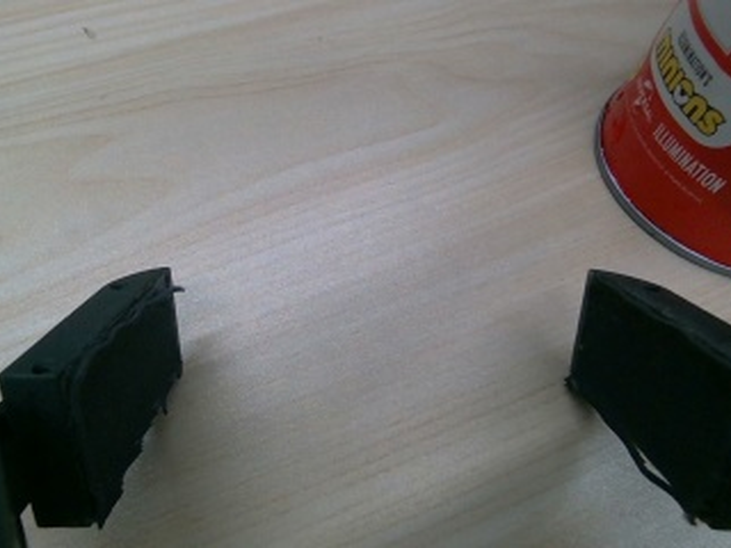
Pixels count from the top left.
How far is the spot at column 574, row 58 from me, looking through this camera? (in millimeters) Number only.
154
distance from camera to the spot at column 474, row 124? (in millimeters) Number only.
139
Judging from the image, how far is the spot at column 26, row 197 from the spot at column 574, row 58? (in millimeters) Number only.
160
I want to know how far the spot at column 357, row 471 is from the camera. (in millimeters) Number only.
95
